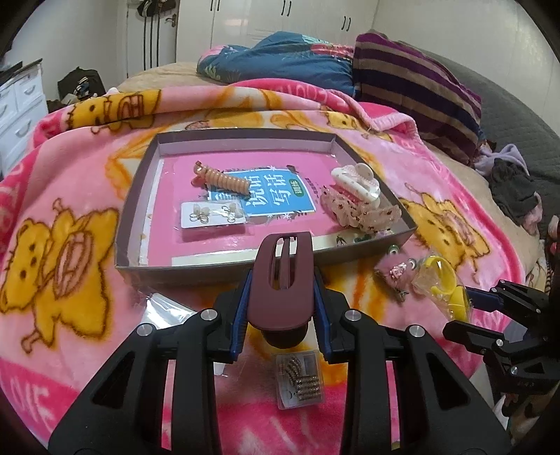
Input: Work out whether the grey box or the glittery clip at (356, 188) is the more distant one.
Output: The glittery clip, I'd say.
Input: Camera distance of the earring card, in inches? Round it.
Output: It's roughly 8 inches from the lens.
